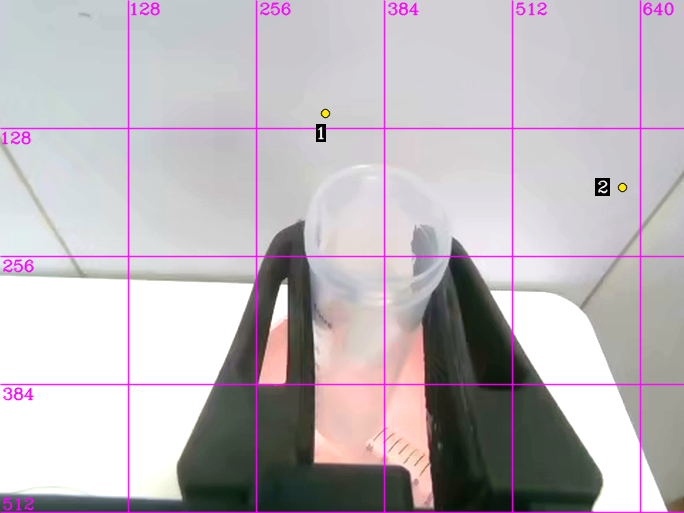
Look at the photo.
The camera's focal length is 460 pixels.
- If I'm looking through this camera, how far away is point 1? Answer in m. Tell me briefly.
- About 0.247 m from the camera.
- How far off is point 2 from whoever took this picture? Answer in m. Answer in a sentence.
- It's roughly 0.286 m from the lens.
